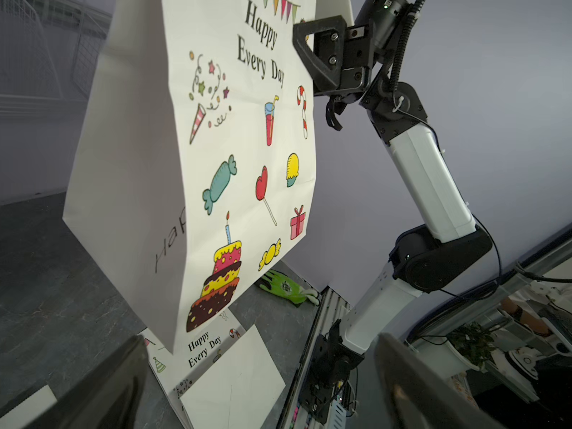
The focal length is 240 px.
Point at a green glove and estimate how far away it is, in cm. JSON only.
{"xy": [275, 283], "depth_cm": 72.3}
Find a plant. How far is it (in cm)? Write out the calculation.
Pixel: (471, 338)
Edges: (461, 354), (485, 330)
Size in the image = √((485 - 461)² + (354 - 330)²) = 34 px
Actual size ≈ 10.2 cm
Distance = focal length × actual size / size in the image = 240 × 10.2 / 34 = 72.0 cm
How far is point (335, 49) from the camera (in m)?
0.246
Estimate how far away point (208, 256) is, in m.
0.144
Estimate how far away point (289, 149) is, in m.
0.225
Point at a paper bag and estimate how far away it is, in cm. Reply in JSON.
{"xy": [197, 148], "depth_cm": 12.0}
